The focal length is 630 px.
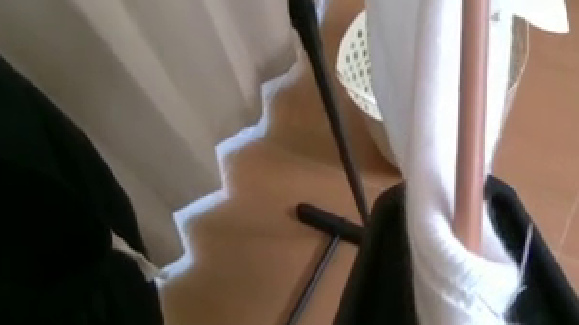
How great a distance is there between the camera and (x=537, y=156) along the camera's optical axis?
4.822 ft

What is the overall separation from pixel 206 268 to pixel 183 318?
5.10 inches

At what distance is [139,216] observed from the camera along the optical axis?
1.390 m

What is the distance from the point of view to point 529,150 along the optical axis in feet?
4.868

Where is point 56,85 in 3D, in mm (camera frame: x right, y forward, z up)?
(-361, 1086, 118)

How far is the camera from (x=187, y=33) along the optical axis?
52.35 inches

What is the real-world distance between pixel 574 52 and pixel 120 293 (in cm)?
142.6

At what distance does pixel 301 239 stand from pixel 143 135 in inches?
17.70

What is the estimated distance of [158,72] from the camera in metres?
1.297

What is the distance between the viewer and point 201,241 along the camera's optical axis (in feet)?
5.210

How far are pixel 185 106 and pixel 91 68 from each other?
1.076 feet

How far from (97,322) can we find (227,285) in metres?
1.030

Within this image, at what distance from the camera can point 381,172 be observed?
5.004ft

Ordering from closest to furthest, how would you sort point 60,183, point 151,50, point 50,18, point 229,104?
point 60,183 → point 50,18 → point 151,50 → point 229,104

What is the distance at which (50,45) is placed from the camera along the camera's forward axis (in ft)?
3.397

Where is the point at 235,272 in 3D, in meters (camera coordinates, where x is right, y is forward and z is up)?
(-0.123, 1.522, -0.264)

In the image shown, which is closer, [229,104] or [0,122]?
[0,122]

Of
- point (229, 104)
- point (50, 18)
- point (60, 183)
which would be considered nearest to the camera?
point (60, 183)

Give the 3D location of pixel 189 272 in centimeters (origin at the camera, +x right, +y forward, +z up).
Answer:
(-23.5, 155.5, -26.7)

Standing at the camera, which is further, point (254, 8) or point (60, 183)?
point (254, 8)

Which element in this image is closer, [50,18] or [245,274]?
[50,18]

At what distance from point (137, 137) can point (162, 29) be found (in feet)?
0.691

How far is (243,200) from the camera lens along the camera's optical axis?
63.45 inches
